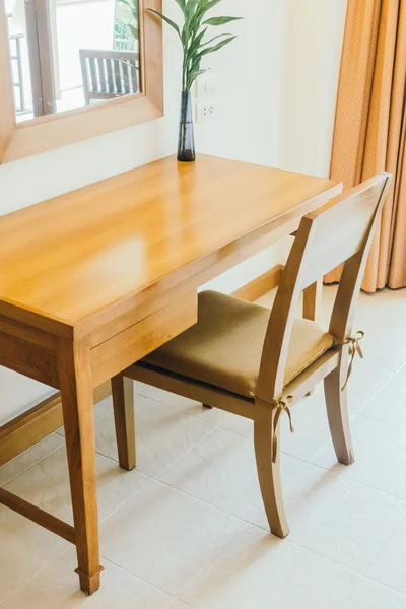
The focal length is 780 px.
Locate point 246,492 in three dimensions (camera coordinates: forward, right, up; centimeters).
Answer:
(203, 11, -49)

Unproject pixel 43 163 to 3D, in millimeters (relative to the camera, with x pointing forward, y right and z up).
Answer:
(1967, -402, 353)

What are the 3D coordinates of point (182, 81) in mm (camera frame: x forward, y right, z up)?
(2236, -59, 637)

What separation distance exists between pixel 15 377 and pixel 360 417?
3.35 ft

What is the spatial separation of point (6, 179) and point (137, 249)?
432mm

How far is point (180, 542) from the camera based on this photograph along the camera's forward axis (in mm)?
1867

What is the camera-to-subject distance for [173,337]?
1688 millimetres

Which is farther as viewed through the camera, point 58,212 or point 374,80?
point 374,80

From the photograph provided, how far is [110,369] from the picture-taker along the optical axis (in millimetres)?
1533

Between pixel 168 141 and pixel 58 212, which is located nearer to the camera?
pixel 58 212

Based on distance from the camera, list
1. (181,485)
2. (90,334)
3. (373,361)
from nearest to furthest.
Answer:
(90,334) → (181,485) → (373,361)

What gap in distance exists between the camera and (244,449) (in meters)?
2.20

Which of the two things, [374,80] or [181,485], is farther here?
[374,80]

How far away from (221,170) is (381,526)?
1052mm

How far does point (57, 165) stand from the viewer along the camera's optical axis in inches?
79.1

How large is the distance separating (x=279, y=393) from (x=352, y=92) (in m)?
1.57

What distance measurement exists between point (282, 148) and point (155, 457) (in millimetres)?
1378

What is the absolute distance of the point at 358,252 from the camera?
1.82 meters

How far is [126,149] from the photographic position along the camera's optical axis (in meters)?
2.21

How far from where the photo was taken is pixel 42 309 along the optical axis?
141 cm

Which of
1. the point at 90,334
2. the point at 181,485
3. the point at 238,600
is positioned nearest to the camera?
the point at 90,334

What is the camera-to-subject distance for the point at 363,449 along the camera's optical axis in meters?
2.21

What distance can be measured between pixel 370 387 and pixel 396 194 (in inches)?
34.4
